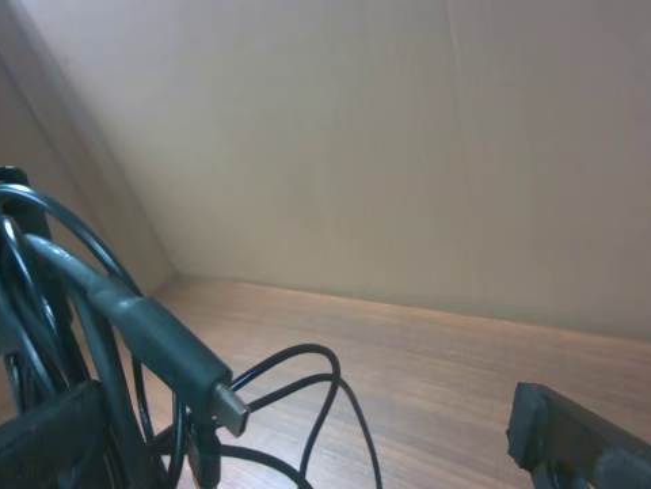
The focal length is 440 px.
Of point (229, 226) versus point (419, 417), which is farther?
point (229, 226)

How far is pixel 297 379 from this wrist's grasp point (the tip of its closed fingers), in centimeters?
58.5

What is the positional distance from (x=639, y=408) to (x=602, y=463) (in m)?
0.49

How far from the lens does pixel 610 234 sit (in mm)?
491

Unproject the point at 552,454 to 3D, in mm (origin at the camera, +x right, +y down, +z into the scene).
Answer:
(42, 39, 83)

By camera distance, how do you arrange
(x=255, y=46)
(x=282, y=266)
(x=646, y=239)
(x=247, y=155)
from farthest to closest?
(x=282, y=266)
(x=247, y=155)
(x=255, y=46)
(x=646, y=239)

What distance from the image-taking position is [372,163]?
62.0 centimetres

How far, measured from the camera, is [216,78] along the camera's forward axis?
0.69m

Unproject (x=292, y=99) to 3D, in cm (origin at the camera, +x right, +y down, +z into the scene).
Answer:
(-4.8, -20.9, 63.4)

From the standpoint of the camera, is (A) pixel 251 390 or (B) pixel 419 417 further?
(A) pixel 251 390

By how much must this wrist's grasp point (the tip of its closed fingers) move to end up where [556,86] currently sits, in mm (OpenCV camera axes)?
(234, -193, 347)

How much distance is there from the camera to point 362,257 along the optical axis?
0.73 metres

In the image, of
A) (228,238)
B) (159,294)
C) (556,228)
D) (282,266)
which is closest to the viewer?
(556,228)

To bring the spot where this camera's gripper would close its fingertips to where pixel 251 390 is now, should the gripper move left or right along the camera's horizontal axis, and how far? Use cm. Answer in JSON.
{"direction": "left", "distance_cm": 11.1}

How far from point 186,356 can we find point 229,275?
3.105 ft

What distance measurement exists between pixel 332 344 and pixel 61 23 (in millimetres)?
809

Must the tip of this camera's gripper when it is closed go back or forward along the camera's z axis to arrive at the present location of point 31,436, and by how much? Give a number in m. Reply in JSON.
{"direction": "back", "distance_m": 0.026}

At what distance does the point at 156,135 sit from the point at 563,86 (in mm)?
723

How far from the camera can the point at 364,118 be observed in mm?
586

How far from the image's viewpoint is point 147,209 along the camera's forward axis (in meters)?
1.06

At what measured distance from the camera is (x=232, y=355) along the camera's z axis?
2.507 ft

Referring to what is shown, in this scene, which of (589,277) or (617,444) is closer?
(617,444)

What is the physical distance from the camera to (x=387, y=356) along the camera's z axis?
63.8 centimetres

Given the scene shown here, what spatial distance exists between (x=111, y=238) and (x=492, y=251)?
0.86 m

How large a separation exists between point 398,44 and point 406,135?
0.361 feet

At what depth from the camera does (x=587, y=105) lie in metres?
0.44

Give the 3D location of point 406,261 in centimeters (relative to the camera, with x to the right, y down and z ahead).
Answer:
(12.4, 2.6, 68.5)
